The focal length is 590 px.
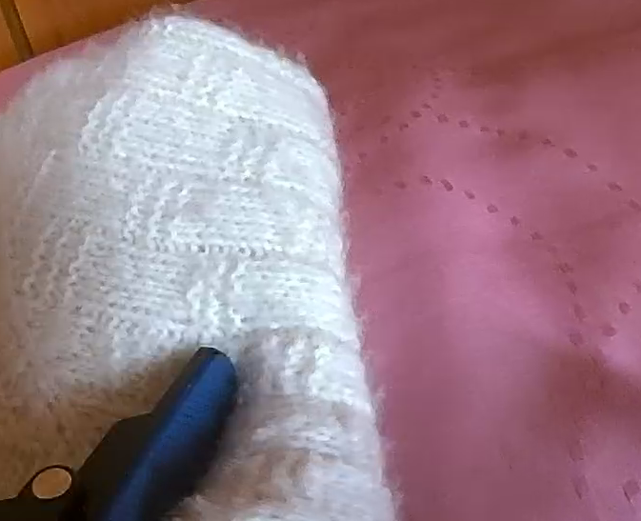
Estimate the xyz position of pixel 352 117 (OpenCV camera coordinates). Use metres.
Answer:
(0.011, -0.051, 0.208)

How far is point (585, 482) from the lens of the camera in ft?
0.34

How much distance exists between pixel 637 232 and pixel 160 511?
133 millimetres

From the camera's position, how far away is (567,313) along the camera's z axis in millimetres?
130

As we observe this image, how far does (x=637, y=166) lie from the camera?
161 millimetres

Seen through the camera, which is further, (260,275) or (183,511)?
(260,275)

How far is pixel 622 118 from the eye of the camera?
0.587 ft

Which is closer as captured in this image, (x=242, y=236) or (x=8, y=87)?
(x=242, y=236)

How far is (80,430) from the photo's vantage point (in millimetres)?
108

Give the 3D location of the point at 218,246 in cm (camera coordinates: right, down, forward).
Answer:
(-2.1, -0.3, 12.0)

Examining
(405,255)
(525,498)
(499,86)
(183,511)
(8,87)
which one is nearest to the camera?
(183,511)

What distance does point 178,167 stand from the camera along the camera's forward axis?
0.13 metres

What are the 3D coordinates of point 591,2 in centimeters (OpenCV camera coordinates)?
(14.2, -14.1, 27.4)

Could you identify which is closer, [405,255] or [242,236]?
[242,236]

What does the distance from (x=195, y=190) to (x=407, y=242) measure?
0.06 meters

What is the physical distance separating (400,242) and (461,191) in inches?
1.03

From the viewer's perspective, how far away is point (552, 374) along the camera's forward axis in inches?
4.73

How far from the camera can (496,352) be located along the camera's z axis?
0.417 feet

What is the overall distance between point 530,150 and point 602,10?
0.15 metres

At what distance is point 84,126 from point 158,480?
0.08 meters

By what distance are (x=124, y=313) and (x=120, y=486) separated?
0.141 feet

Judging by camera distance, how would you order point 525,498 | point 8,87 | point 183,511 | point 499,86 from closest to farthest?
point 183,511 < point 525,498 < point 499,86 < point 8,87

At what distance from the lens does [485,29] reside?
0.27 m
